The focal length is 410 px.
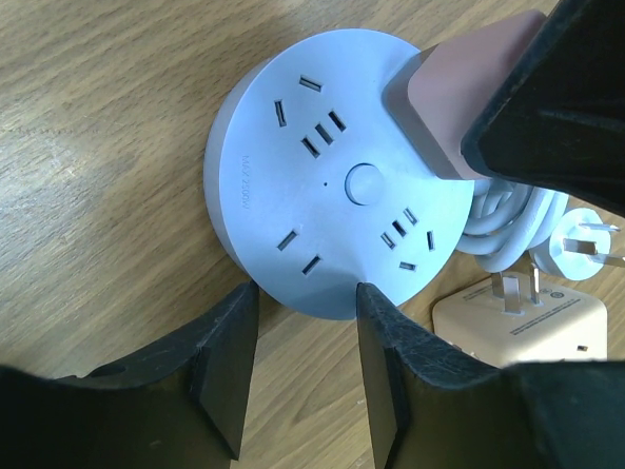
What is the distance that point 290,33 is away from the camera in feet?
0.503

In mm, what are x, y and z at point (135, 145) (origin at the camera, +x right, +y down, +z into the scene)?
(-60, -30, 141)

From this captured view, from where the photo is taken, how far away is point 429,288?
20.1 centimetres

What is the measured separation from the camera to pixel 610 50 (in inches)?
2.75

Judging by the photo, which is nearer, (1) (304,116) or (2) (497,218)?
(1) (304,116)

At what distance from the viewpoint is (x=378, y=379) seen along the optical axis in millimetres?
88

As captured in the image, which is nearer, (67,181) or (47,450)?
(47,450)

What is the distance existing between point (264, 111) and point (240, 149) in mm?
14

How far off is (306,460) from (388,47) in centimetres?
18.0

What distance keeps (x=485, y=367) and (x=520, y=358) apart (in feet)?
0.321

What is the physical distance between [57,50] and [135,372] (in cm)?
10.9

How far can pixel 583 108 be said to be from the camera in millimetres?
81

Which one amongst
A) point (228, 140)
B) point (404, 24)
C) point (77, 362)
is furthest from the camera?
point (404, 24)

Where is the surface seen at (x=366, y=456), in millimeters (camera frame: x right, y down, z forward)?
(28, 114, 206)

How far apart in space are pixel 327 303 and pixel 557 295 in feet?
0.354

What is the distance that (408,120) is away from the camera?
135mm

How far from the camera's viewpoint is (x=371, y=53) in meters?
0.135

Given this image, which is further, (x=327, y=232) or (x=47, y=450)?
(x=327, y=232)

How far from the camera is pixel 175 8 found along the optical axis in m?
0.138

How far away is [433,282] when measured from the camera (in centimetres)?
20.1

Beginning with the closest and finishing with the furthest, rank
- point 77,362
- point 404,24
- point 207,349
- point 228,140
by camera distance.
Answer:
point 207,349 < point 228,140 < point 77,362 < point 404,24

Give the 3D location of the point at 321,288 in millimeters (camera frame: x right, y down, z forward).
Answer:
(3, 19, 144)

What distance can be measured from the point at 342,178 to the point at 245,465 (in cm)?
13.4
